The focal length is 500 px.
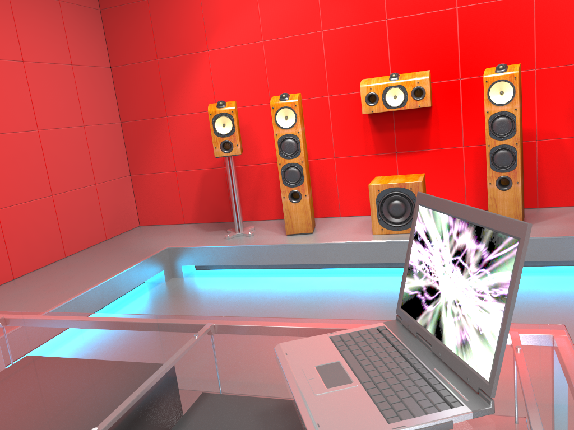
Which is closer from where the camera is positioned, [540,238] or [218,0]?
[540,238]

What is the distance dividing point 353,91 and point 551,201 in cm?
169

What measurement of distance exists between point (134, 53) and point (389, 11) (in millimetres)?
2255

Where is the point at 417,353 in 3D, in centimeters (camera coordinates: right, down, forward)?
(24, 25, 90)

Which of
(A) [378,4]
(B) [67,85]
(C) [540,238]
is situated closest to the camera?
(C) [540,238]

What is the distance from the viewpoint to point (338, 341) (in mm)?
984

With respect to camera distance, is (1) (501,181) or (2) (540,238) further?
(1) (501,181)

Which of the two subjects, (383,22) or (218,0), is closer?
(383,22)

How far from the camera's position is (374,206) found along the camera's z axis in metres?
3.45

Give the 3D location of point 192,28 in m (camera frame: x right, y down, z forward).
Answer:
(-0.80, -1.58, 4.21)

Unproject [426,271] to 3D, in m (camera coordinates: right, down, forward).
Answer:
(0.27, 0.11, 0.95)

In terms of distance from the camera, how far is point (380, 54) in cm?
379

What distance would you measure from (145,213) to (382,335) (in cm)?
409

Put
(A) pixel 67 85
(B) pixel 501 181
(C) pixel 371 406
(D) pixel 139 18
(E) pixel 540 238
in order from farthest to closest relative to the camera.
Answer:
(D) pixel 139 18 → (A) pixel 67 85 → (B) pixel 501 181 → (E) pixel 540 238 → (C) pixel 371 406

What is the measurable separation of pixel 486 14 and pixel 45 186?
11.4 ft

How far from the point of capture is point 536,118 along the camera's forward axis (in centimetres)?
356

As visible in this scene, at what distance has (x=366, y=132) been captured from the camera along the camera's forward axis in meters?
3.96

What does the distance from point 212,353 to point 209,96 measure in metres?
3.55

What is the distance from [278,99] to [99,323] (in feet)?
8.50

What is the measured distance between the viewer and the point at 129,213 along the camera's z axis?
471 centimetres

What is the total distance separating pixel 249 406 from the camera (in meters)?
0.83

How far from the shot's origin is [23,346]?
119 centimetres

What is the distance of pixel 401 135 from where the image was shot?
388 cm
